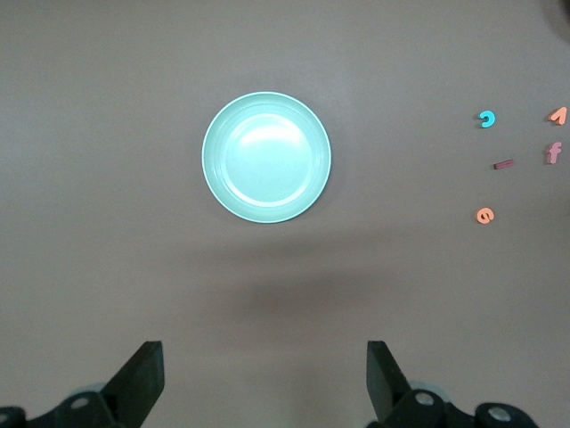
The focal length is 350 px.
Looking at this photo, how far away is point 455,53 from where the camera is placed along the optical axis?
518 millimetres

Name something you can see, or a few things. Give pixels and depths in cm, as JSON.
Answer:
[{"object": "green plate", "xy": [266, 157], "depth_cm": 54.2}]

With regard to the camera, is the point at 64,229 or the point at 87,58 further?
the point at 64,229

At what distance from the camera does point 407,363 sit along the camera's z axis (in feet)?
1.95

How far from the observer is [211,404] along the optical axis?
61.5cm

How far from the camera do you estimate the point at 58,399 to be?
617mm

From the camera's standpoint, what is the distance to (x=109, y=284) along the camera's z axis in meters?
0.58

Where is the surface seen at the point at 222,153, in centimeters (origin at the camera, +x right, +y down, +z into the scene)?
(-10.2, -10.0, 53.8)

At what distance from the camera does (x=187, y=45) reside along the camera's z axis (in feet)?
1.71

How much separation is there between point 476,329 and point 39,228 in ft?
2.48

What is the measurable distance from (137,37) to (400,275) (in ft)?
1.83

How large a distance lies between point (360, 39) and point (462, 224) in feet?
1.09

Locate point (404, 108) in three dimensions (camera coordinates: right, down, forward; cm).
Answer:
(18.1, -16.9, 53.2)

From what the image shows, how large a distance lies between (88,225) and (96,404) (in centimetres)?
54.2

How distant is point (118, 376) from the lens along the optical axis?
0.389 ft

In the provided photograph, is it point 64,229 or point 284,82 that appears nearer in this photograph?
point 284,82

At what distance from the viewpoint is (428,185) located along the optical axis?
549 millimetres
